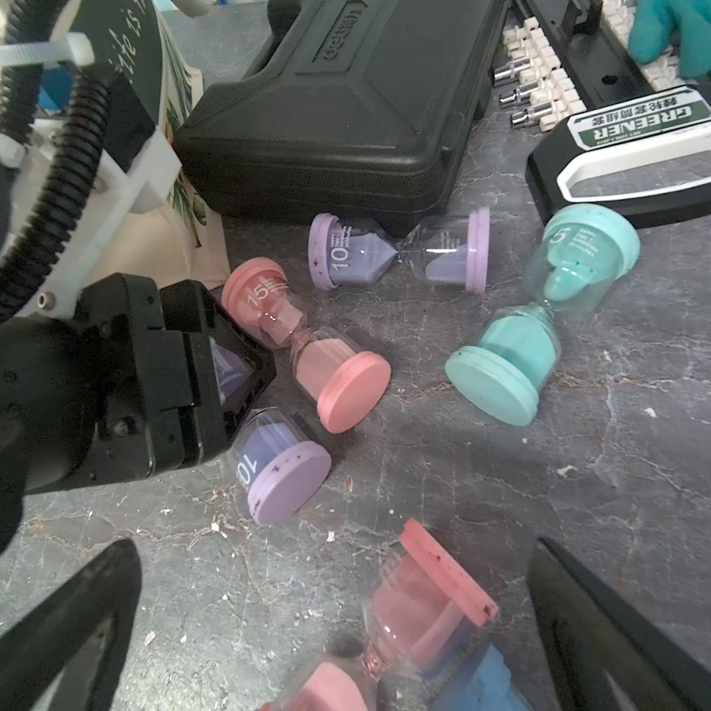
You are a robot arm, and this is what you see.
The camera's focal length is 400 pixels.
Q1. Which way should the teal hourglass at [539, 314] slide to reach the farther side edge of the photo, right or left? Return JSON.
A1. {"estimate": "left"}

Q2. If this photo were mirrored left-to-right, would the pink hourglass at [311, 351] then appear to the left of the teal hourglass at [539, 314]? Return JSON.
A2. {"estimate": "no"}

